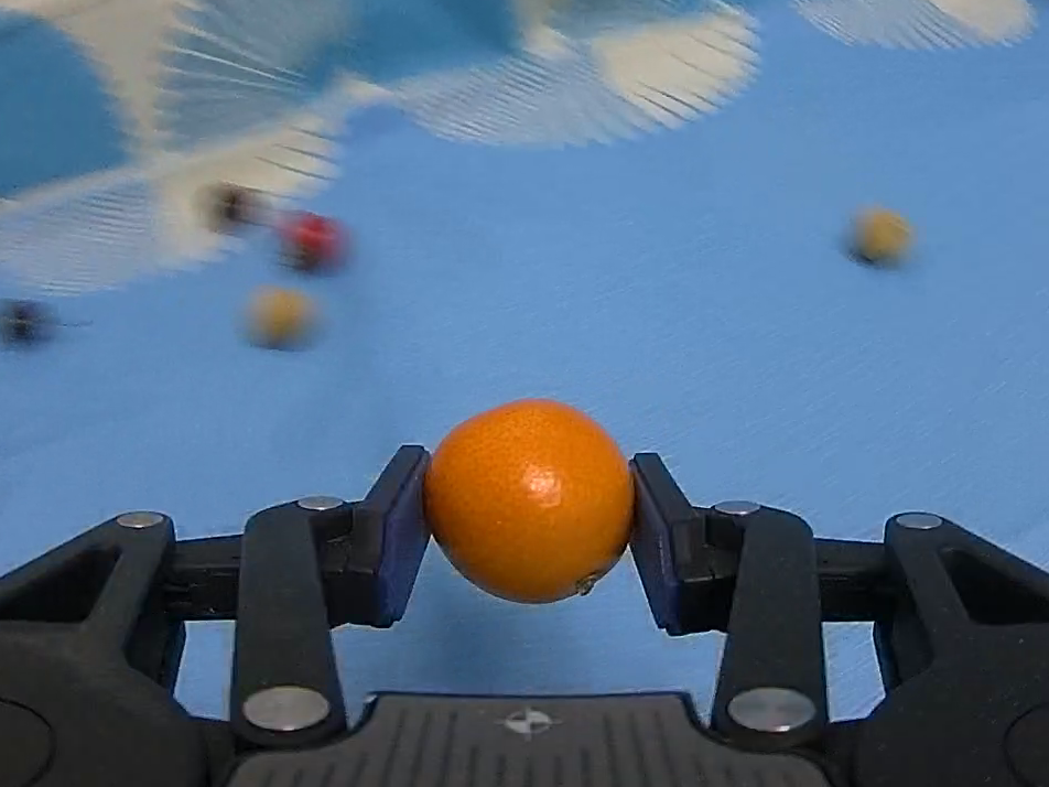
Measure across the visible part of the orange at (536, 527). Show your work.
Actual span ≈ 3.2 cm
Endpoints: (503, 406), (556, 598)
Span in pixels = √((556 - 503)² + (598 - 406)²) = 199 px
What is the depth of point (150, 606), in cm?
7.4
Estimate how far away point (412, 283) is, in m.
0.39
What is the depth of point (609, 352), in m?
0.34
